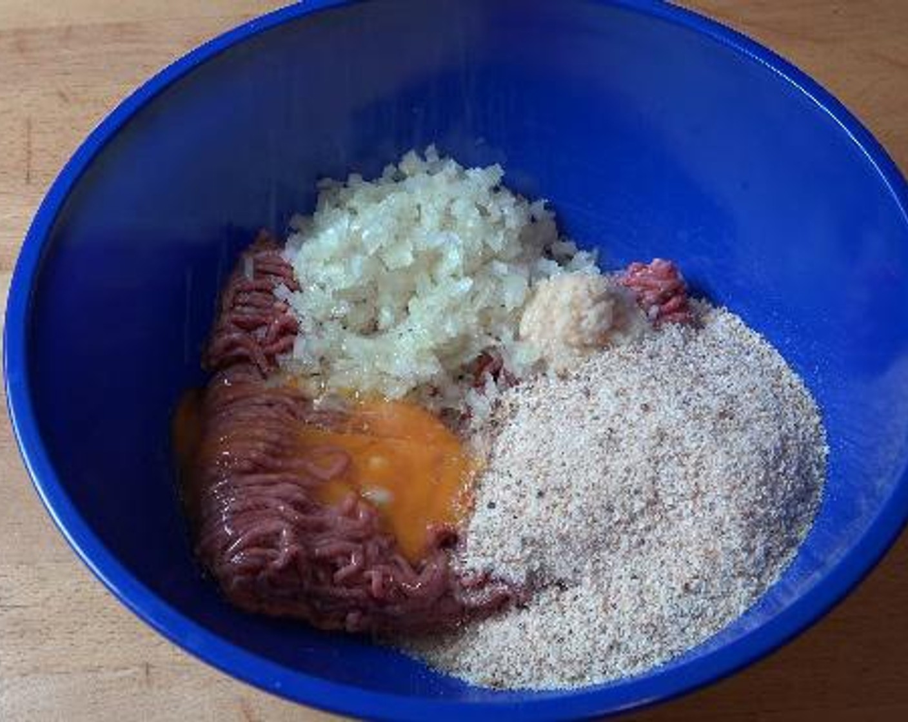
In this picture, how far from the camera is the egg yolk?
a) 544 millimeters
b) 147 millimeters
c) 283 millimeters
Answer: a
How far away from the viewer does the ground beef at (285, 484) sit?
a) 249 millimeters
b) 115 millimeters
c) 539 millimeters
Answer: c
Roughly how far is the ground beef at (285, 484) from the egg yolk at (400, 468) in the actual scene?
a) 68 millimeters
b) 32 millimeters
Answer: b
